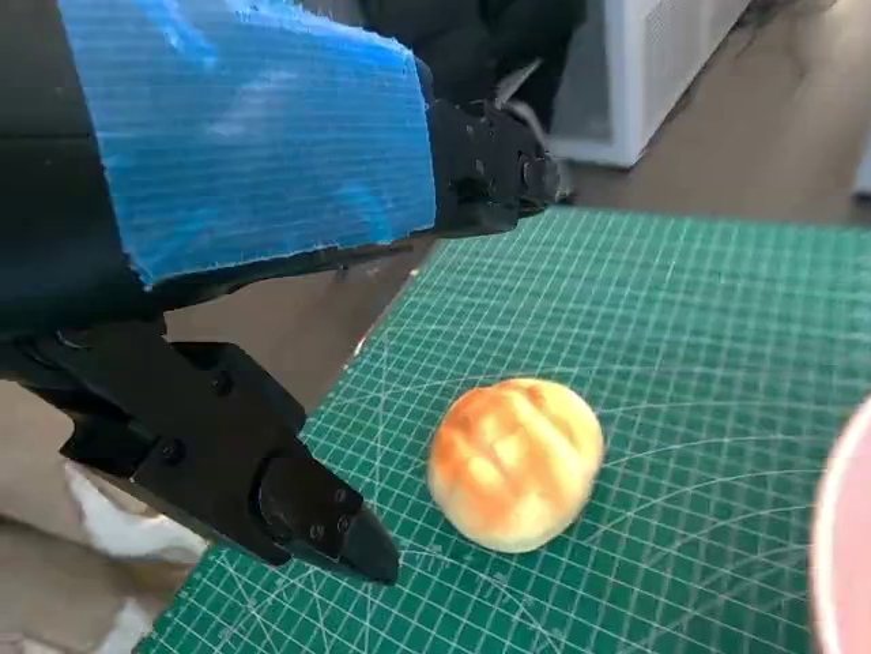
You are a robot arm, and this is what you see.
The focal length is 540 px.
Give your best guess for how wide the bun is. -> around 6.8 centimetres
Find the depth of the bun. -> around 21.0 centimetres
